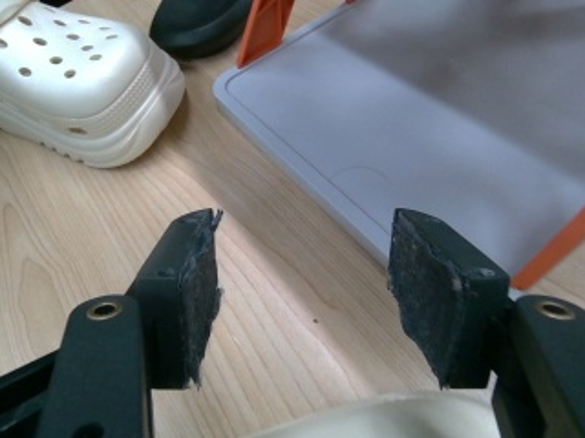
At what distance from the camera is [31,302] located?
225 millimetres

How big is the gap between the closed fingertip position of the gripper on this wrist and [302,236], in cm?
11.0

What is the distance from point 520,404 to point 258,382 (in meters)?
0.134

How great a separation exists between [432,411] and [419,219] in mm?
103

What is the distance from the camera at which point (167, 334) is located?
2.81 inches

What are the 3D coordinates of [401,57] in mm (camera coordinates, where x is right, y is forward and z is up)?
(76, 282, 114)

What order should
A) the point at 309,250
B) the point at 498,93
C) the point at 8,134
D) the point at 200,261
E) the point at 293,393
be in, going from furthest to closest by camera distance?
the point at 8,134
the point at 498,93
the point at 309,250
the point at 293,393
the point at 200,261

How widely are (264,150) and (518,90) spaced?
0.527 feet

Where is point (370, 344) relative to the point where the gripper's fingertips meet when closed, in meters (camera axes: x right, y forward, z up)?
(0.033, 0.072, -0.051)

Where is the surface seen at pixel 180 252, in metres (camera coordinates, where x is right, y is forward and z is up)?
(-0.023, 0.079, -0.007)

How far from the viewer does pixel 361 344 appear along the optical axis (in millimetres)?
186

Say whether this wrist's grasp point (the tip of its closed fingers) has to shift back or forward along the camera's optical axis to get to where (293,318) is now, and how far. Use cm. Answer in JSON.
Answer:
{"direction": "forward", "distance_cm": 8.5}

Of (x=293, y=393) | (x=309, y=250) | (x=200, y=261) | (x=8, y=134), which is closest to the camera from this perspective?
(x=200, y=261)

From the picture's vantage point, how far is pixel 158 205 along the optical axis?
9.87 inches

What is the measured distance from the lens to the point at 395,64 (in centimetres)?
27.9

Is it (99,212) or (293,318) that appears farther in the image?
(99,212)

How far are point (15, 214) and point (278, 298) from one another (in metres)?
0.201

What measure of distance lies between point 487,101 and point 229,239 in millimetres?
177

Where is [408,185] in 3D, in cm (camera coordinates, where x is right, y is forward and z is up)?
(6.3, 22.0, 1.8)

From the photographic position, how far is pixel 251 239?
0.226m

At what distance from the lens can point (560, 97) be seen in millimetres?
240

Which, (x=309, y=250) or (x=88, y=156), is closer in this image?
(x=309, y=250)

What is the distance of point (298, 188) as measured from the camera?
0.241 meters

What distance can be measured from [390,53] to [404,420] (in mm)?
237

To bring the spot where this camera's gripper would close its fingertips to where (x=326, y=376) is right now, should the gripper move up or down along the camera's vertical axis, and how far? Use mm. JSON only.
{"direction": "down", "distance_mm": 65}

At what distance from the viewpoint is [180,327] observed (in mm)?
71
